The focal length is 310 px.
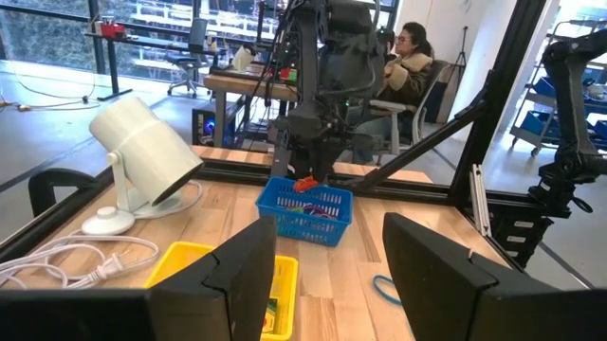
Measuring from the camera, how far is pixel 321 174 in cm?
51.3

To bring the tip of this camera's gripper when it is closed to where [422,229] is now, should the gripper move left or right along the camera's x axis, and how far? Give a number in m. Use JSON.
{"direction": "right", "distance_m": 0.024}

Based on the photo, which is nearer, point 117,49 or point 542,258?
point 542,258

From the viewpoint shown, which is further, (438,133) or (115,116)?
(438,133)

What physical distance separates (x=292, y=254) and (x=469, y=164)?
0.435 meters

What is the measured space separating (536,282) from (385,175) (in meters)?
0.615

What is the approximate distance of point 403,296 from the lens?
90 millimetres

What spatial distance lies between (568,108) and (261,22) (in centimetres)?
337.5

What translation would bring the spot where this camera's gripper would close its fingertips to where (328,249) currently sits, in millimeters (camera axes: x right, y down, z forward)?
(27, 103, 383)

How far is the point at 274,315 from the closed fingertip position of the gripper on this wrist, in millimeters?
283

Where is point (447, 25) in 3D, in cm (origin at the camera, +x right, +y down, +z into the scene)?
(174.7, -183.2, 375.4)

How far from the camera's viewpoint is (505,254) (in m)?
0.547

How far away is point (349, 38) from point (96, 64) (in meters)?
4.298

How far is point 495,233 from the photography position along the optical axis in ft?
2.347

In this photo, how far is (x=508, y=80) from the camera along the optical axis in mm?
577

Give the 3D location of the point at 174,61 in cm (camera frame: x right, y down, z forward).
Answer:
(-155.7, -134.4, 364.5)

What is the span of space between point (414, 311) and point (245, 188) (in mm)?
579

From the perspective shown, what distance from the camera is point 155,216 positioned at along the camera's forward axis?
1.635ft

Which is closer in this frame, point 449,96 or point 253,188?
point 253,188

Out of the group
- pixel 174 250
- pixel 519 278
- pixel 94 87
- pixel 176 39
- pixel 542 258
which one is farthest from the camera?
pixel 94 87

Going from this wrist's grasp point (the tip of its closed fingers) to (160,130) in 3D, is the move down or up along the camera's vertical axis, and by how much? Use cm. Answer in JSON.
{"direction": "up", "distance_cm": 8.7}

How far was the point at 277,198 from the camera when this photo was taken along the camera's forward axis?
583 millimetres

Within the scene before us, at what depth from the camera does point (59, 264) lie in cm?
38.4

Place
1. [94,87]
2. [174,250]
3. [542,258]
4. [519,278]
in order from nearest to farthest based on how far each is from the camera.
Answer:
1. [519,278]
2. [174,250]
3. [542,258]
4. [94,87]

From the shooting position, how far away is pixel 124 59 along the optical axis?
3.649 m

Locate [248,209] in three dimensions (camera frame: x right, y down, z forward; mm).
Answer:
(-105, 67, 570)

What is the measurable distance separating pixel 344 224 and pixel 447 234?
0.243 m
